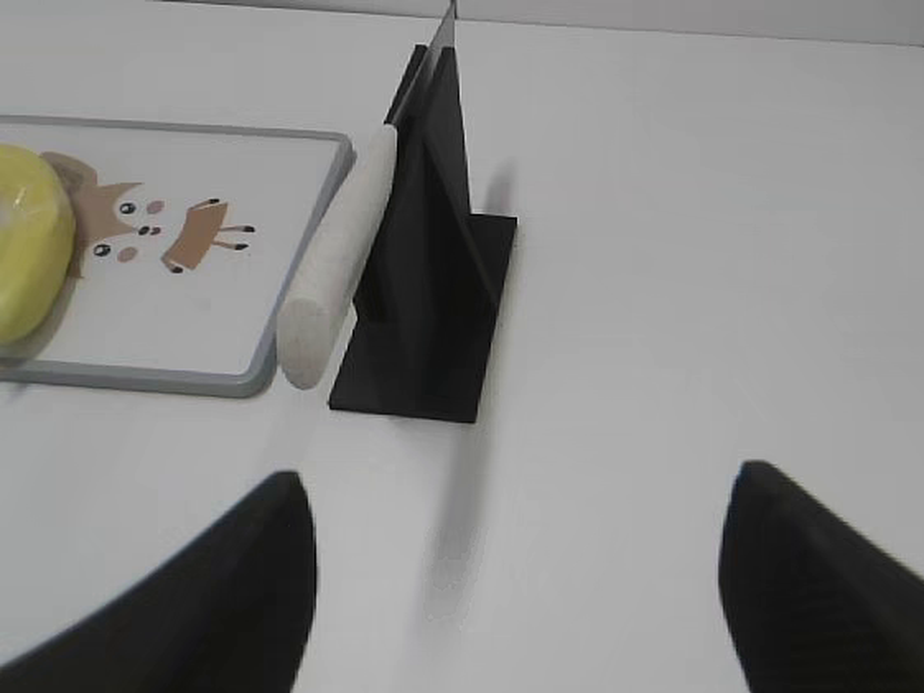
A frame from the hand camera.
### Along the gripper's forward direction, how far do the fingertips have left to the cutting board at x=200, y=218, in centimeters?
39.9 centimeters

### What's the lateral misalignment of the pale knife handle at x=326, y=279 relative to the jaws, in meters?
left 0.063 meters

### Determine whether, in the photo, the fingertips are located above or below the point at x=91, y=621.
above

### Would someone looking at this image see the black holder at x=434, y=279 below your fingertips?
nope

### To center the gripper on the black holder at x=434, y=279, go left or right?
left

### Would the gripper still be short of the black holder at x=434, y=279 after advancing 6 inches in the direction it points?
yep

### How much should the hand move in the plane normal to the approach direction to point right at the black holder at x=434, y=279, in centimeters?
left 3.9 centimeters, down 5.6 centimeters

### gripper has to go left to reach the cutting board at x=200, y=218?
yep

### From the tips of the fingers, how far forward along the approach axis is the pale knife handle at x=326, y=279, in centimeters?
16.2 centimeters

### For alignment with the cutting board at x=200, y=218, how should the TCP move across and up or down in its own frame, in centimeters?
left 19.1 centimeters, down 5.2 centimeters

